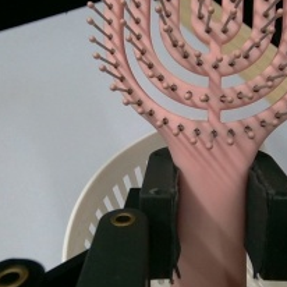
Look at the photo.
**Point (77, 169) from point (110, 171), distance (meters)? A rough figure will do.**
That's roughly 0.13 m.

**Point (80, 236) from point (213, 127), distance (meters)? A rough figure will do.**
That's roughly 0.09 m.

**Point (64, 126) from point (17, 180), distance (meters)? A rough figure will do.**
That's roughly 0.07 m.

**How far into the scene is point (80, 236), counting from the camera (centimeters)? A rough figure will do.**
That's 15 cm.

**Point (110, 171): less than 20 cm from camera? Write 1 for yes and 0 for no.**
1

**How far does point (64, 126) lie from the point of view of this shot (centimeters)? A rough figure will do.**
The camera is 32 cm from point (64, 126).

